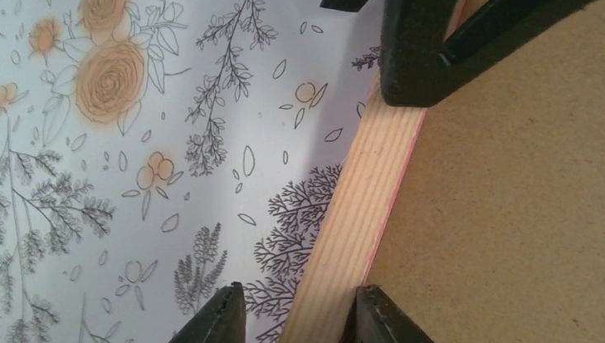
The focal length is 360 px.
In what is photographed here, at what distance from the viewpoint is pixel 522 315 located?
0.10 meters

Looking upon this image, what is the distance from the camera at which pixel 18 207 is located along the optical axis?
6.30 inches

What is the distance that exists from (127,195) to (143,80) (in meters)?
0.05

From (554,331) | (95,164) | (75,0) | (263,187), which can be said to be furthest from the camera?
(75,0)

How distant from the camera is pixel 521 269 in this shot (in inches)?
3.91

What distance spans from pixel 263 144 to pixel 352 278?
0.06 m

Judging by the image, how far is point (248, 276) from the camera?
122mm

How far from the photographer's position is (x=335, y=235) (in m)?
0.10

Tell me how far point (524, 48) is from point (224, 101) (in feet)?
0.33

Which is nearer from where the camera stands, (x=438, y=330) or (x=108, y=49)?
(x=438, y=330)

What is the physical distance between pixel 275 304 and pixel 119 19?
0.472 ft

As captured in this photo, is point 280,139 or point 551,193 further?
point 280,139

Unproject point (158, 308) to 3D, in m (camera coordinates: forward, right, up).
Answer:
(0.129, -0.053, -0.050)

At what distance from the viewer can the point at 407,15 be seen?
67 millimetres

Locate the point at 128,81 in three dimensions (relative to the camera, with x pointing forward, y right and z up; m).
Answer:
(0.154, -0.076, 0.039)

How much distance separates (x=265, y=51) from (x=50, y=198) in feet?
0.38

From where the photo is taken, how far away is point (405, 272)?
0.353 ft

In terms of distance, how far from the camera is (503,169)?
0.345 feet

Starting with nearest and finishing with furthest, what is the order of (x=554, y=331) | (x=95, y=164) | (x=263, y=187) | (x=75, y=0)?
(x=554, y=331) → (x=263, y=187) → (x=95, y=164) → (x=75, y=0)

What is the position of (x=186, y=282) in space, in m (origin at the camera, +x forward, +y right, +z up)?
(0.128, -0.042, -0.040)

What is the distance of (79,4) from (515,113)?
0.20m

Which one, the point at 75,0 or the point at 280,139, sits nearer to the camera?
the point at 280,139

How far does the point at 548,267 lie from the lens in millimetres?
98
